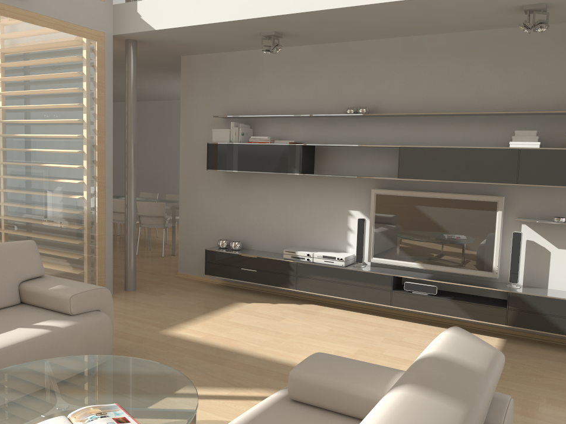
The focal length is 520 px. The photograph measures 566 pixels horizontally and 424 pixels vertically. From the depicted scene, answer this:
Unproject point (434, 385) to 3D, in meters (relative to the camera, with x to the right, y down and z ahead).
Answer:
(0.45, 0.52, 1.56)

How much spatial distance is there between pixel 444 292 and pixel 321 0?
281 cm

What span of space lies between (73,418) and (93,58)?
394cm

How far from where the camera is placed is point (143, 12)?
5126 millimetres

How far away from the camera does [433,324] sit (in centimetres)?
492

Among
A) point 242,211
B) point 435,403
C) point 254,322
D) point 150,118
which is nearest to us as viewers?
point 435,403

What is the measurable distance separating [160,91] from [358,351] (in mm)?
7187

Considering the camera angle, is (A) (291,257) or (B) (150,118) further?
(B) (150,118)

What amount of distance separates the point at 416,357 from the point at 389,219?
4.84ft

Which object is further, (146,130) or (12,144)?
(146,130)

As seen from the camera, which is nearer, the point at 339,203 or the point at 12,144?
the point at 12,144

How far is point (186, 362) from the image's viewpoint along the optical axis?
383 centimetres

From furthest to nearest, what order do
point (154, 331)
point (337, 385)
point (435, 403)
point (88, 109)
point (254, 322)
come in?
1. point (88, 109)
2. point (254, 322)
3. point (154, 331)
4. point (337, 385)
5. point (435, 403)

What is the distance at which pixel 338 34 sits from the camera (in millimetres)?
4971

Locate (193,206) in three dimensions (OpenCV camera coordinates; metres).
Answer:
(-1.08, -0.07, 6.39)

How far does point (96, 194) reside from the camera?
17.5 feet

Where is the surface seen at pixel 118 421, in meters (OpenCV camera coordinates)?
(-0.68, 0.87, 2.17)

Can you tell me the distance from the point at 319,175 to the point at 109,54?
8.05 ft

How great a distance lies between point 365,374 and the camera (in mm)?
2270

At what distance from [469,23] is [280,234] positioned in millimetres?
2823

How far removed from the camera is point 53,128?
15.9ft

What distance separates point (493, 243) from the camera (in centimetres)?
461

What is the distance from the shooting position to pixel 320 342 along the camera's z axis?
4.32 m
